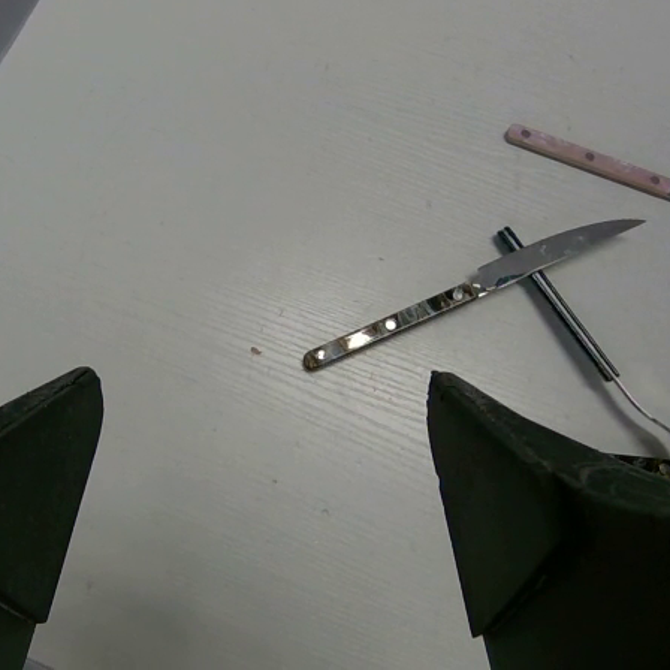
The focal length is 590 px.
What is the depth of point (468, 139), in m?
0.41
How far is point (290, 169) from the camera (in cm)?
39.7
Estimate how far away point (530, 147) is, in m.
0.40
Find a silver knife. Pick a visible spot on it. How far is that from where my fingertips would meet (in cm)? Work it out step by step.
Where the fingertips would meet: pixel (262, 383), depth ≈ 14.9 cm
Silver knife: pixel (566, 244), depth ≈ 38.0 cm
Forward = object depth − fingertip depth = 38.0 − 14.9 = 23.1 cm
Right of the fingertips ≈ 18.9 cm
Down from the fingertips ≈ -6.4 cm
Total distance = √(forward² + right² + down²) = √(23.1² + 18.9² + (-6.4)²) = 30.5 cm
